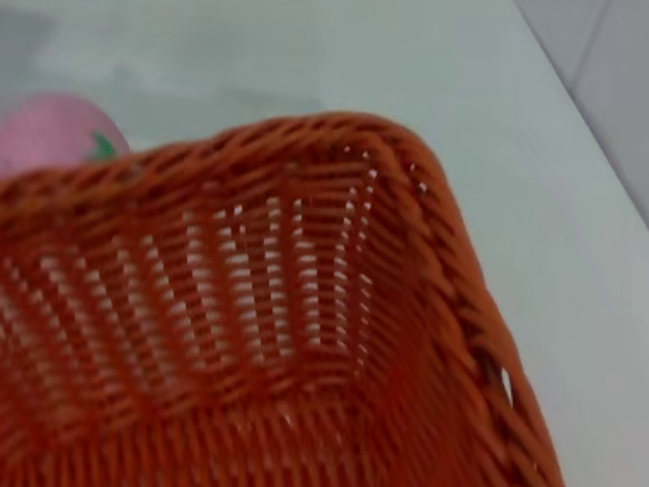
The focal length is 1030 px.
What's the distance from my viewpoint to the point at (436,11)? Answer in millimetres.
801

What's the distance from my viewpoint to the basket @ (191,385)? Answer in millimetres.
421

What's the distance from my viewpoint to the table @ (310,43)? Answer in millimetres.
723

